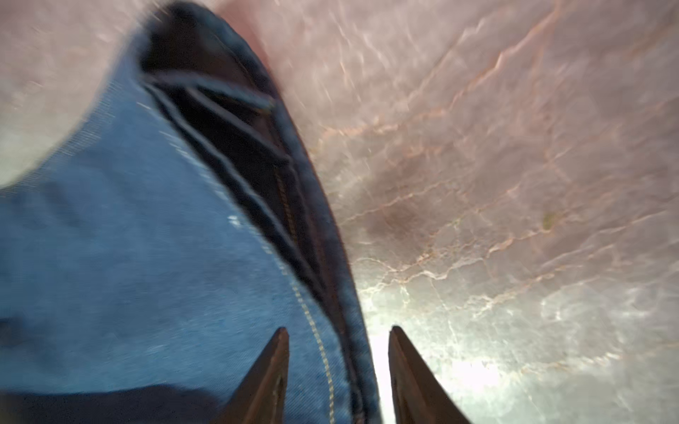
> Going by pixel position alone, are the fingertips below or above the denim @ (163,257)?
The fingertips appear below the denim @ (163,257) in the picture.
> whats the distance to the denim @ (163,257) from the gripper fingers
The gap is 13.3 centimetres.
